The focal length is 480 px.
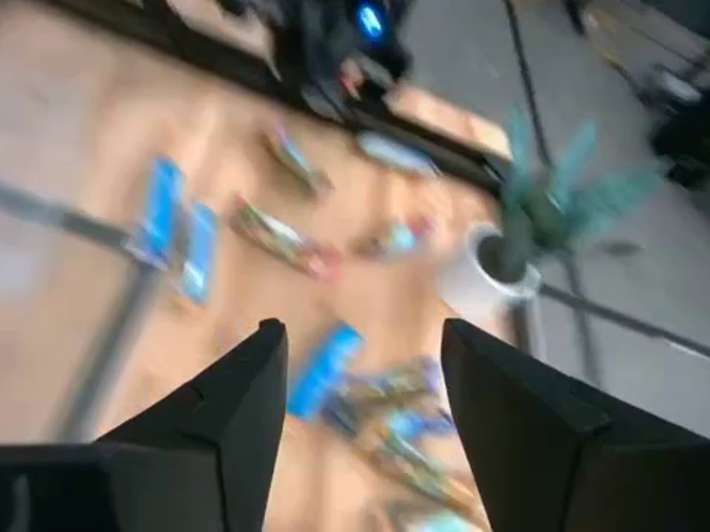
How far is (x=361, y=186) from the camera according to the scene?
2.106ft

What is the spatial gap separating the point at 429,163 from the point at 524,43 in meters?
3.342

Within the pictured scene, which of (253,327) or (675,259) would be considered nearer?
(253,327)

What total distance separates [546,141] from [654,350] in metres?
1.313

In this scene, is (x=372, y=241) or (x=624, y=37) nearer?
(x=372, y=241)

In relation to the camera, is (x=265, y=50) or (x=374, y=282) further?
(x=265, y=50)

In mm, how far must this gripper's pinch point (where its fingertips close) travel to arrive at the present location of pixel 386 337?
427

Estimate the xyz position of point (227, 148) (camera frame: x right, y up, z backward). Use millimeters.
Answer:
(-155, 142, -575)

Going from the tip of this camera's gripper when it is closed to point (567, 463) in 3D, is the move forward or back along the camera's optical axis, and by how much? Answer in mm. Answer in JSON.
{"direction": "back", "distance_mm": 46}

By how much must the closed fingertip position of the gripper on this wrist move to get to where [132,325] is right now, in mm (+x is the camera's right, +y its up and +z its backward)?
(-203, -35, -308)

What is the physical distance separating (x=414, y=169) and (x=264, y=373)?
0.640m

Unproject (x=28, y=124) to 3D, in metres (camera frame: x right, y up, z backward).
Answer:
(-0.335, 0.145, -0.473)

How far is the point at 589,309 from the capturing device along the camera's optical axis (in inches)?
85.57

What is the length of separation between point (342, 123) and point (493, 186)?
0.256 meters

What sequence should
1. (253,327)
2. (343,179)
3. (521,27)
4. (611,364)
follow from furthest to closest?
(521,27), (611,364), (343,179), (253,327)

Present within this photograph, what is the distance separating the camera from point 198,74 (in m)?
0.621

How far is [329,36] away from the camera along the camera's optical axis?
0.399 m

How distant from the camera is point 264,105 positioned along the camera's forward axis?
2.105ft

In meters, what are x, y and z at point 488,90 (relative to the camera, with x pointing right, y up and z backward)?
(0.796, 1.049, -2.921)

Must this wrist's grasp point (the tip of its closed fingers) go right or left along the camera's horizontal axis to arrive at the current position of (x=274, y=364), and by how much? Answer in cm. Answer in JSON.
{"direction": "left", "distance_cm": 1.9}

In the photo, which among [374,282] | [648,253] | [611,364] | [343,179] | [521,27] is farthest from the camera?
[521,27]

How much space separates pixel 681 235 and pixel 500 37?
1.756m

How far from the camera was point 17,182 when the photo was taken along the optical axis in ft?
1.435

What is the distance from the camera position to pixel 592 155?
9.905 feet

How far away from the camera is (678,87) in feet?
13.381

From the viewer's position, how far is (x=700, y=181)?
3300 mm

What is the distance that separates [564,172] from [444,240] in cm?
21.3
